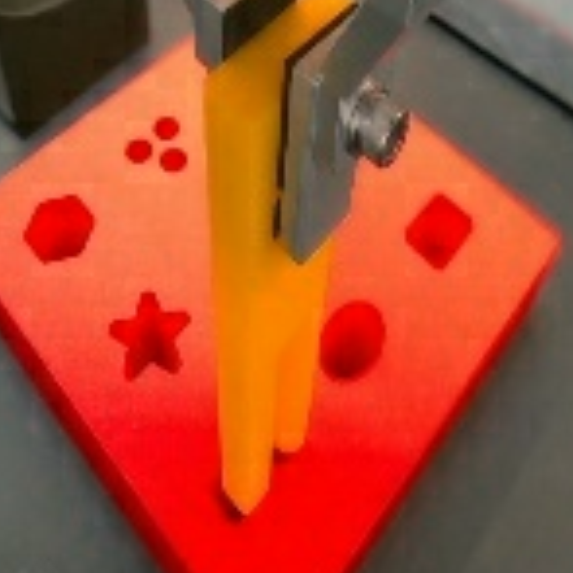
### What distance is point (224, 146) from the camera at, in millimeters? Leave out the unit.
123

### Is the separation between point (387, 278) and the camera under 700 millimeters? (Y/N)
Y.

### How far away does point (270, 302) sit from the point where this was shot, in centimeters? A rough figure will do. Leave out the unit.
16

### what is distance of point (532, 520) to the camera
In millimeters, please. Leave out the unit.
308

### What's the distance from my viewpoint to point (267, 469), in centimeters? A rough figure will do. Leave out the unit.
22

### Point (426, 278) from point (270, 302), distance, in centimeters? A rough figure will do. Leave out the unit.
17

